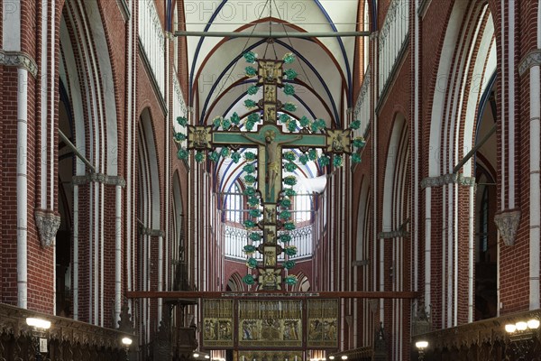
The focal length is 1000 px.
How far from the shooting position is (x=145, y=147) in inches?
1190

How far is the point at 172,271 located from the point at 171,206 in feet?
9.31

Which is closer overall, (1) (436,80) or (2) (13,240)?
(2) (13,240)

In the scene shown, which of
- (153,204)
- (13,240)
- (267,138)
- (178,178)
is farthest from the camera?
(178,178)

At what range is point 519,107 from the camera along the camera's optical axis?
591 inches

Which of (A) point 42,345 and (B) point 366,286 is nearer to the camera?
(A) point 42,345

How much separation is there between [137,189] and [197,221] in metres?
15.6

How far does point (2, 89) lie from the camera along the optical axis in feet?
46.5

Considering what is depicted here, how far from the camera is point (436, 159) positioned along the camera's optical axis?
76.7 ft

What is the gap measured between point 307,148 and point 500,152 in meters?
8.23

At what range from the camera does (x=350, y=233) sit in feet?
140

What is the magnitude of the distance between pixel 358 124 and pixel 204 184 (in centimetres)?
2810

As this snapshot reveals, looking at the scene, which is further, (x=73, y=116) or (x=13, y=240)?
(x=73, y=116)

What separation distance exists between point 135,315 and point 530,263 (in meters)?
14.1

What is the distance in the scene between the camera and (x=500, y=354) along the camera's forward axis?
15.6m

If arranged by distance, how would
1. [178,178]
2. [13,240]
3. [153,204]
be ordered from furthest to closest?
1. [178,178]
2. [153,204]
3. [13,240]

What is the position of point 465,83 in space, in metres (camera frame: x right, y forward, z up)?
(4.44, 22.67, 2.20)

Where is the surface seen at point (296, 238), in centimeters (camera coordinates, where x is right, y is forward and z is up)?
(193, 7481, -436)

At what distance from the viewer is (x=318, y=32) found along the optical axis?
39.4 m

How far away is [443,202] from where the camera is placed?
23188mm

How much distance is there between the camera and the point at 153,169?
30844mm

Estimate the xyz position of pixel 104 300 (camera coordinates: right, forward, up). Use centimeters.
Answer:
(-378, 2264, -273)

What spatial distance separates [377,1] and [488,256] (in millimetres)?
9995
